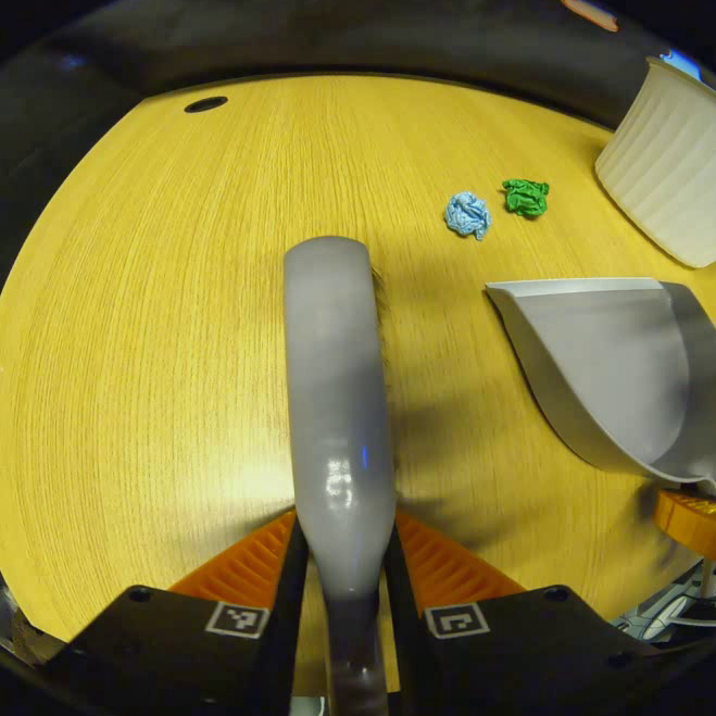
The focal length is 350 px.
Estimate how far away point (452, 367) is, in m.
0.178
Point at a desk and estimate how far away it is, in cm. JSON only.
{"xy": [141, 335], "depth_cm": 17.3}
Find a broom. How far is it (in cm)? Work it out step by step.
Pixel: (337, 378)
Opposite edges: (295, 498), (394, 489)
Apparent span = sqrt((394 - 295)**2 + (498 - 489)**2) = 99 px
Real span ~ 3.6 cm
Distance = focal length * real span / apparent span = 350 * 3.6 / 99 = 12.7 cm
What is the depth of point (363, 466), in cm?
11.5
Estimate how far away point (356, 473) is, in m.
0.114
